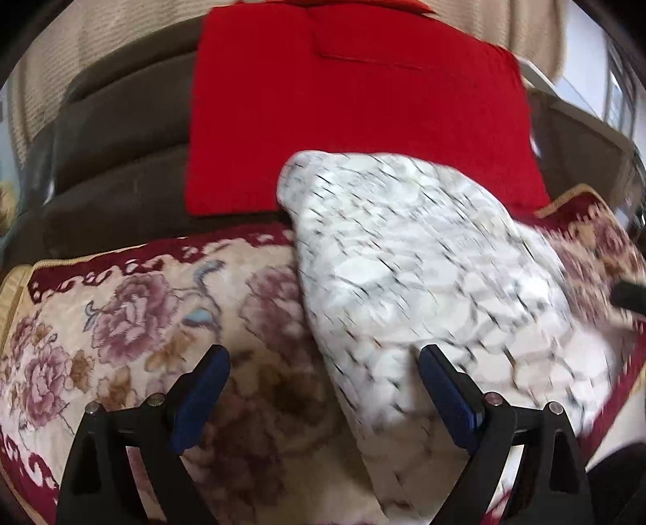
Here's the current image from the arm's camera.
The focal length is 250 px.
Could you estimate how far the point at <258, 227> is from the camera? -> 356 mm
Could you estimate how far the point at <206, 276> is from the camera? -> 263 mm
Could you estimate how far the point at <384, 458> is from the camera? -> 102 mm
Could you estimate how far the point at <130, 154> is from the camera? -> 358 mm
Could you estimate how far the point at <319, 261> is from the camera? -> 201 mm
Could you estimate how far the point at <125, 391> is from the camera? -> 159 mm
